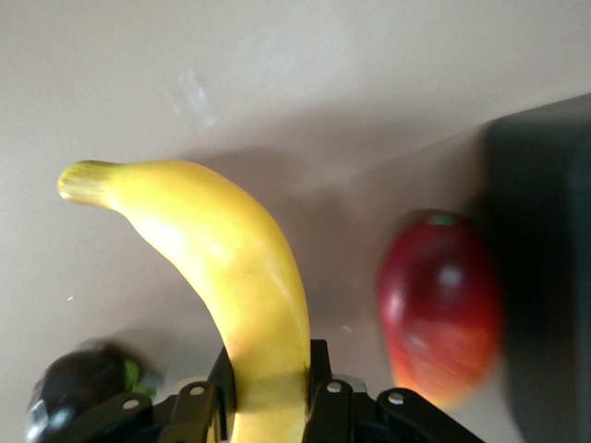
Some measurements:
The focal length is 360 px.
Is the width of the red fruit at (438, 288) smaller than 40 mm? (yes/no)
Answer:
No.
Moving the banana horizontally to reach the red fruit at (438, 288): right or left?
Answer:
Right.
